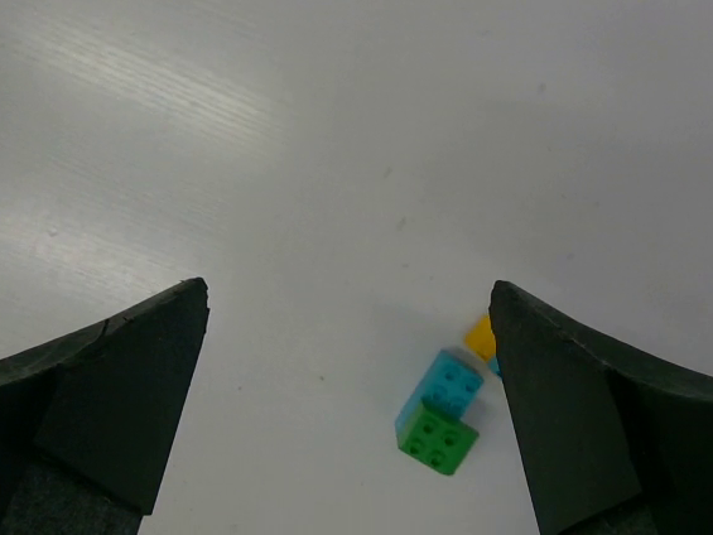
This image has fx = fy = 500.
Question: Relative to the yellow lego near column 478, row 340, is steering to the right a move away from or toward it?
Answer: Toward

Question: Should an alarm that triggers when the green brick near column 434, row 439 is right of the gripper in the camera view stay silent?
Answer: No

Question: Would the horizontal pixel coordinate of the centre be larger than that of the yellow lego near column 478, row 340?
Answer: No

